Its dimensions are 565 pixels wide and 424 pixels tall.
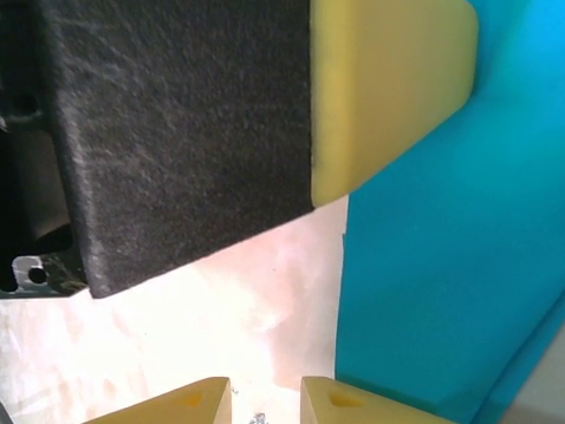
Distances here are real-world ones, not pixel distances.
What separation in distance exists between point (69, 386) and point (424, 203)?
20.3 centimetres

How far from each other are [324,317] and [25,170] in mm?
73

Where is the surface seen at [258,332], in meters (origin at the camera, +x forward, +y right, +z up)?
(0.123, -0.007, -0.032)

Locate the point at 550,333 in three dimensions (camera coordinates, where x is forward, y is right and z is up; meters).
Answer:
(0.074, 0.042, -0.019)

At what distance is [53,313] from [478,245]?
0.714 ft

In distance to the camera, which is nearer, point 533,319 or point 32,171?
point 32,171

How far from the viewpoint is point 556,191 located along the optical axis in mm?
73

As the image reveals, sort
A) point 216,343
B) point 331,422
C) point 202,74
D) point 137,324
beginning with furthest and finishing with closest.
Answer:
point 137,324
point 216,343
point 331,422
point 202,74

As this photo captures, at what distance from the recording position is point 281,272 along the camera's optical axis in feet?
0.381

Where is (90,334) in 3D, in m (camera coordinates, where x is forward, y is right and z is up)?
(0.200, -0.085, -0.054)

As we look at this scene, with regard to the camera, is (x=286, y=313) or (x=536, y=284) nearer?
(x=536, y=284)

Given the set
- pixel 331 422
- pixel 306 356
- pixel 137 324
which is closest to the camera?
pixel 331 422

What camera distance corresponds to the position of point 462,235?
83 mm

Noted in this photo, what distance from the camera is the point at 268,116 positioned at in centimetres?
4.4

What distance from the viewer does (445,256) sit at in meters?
0.086

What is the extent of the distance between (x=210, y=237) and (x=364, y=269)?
0.057 m

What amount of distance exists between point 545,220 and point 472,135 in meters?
0.018

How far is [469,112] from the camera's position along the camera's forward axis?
0.267 feet

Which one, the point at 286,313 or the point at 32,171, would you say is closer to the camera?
the point at 32,171

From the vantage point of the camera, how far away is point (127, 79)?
4.0cm

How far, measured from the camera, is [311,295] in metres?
0.110

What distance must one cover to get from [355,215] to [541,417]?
4.8cm

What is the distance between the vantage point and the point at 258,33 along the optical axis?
4.1 cm
